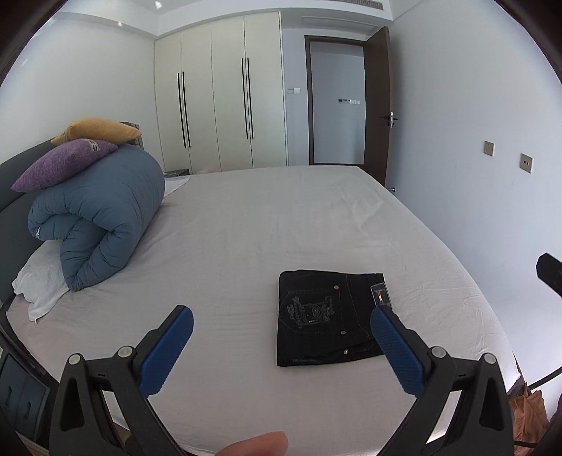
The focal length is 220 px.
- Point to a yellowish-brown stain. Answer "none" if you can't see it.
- none
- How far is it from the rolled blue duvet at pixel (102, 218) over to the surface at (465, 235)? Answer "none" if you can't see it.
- 106.1 in.
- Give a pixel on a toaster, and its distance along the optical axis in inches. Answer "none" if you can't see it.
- none
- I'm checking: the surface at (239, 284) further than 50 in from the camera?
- No.
